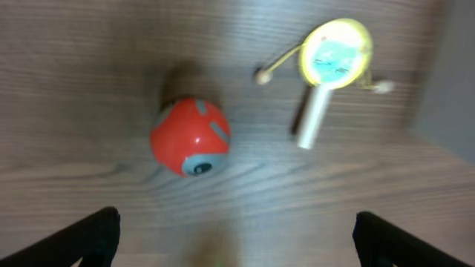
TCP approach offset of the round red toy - 6.6 cm
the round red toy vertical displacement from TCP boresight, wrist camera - up: 0.4 cm
